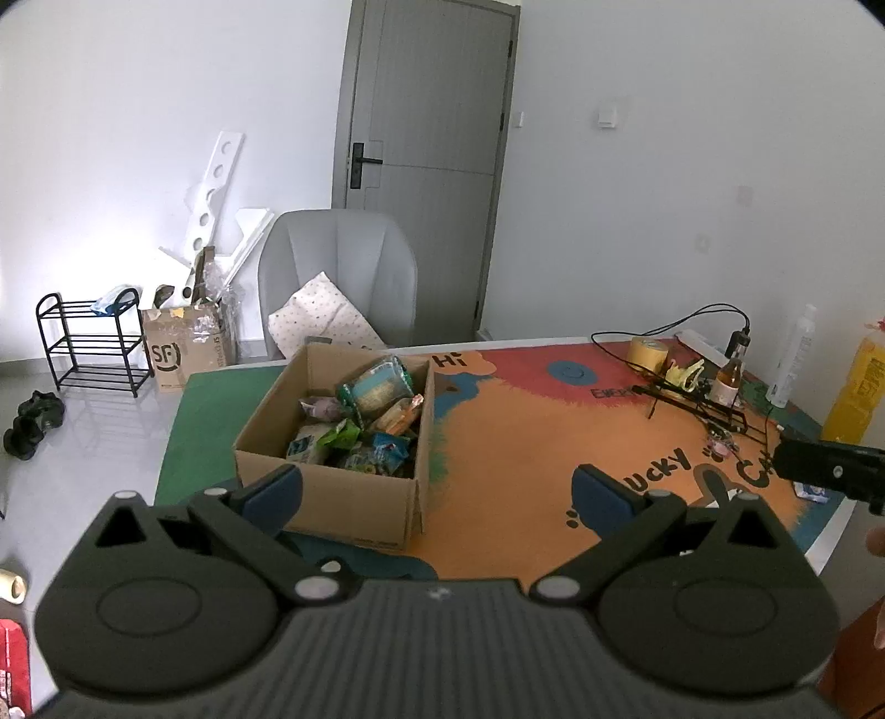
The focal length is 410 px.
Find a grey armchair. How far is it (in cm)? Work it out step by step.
Pixel: (364, 253)
Opposite edges: (257, 287), (417, 271)
Span in pixels = √((417 - 257)² + (287 - 271)²) = 161 px
Actual span ≈ 46.3 cm
Distance from the camera = focal length · actual span / span in pixels = 410 · 46.3 / 161 = 117.9 cm
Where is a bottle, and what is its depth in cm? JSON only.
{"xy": [723, 392], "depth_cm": 63.1}
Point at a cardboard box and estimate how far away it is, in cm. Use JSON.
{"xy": [370, 510], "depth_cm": 32.3}
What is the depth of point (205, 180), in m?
1.528
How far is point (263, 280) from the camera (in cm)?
105.9
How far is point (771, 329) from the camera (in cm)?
77.6
